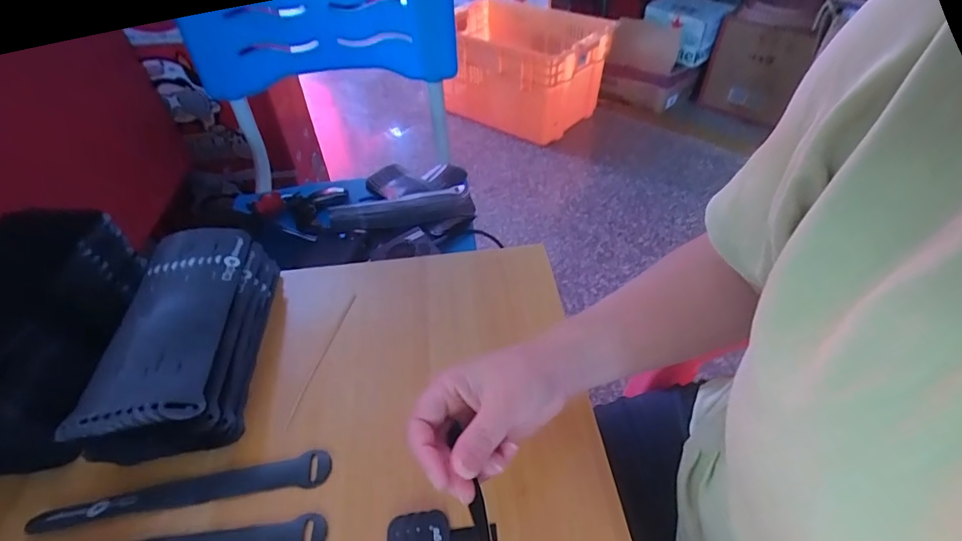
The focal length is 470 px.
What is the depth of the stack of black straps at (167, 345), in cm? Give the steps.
Opposite edges: (244, 230), (117, 464)
Real size: about 22.6 cm
Size in the image = sqrt((244 - 117)^2 + (464 - 230)^2) = 266 px
Depth = focal length * real size / size in the image = 470 * 22.6 / 266 = 39.9 cm
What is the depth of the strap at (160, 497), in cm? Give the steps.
Opposite edges: (25, 531), (332, 464)
Real size: about 23.2 cm
Size in the image = sqrt((332 - 25)^2 + (531 - 464)^2) = 314 px
Depth = focal length * real size / size in the image = 470 * 23.2 / 314 = 34.7 cm
